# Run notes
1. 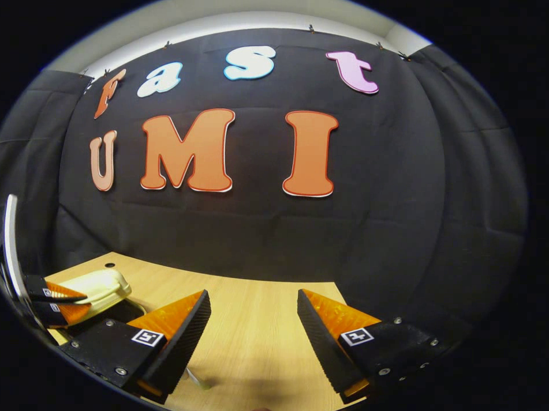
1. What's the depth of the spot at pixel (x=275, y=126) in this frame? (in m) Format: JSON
{"result_m": 0.521}
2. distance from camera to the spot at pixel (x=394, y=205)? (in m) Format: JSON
{"result_m": 0.564}
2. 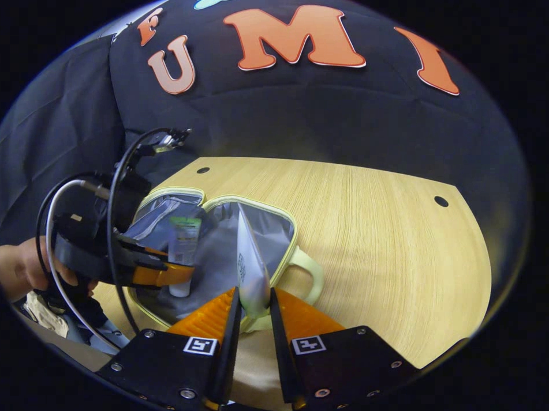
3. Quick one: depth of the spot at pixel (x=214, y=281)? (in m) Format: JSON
{"result_m": 0.274}
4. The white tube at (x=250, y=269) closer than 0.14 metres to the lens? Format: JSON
{"result": true}
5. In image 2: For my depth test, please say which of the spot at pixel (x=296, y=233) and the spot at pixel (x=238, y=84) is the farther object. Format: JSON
{"result": "spot at pixel (x=238, y=84)"}
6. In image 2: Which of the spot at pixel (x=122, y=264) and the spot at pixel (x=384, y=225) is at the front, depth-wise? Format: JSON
{"result": "spot at pixel (x=122, y=264)"}
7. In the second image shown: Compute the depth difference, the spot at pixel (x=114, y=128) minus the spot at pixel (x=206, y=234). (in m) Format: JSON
{"result_m": 0.263}
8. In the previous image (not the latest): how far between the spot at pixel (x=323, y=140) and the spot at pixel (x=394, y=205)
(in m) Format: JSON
{"result_m": 0.360}
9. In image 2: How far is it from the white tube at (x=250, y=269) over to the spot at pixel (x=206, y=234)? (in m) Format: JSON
{"result_m": 0.277}
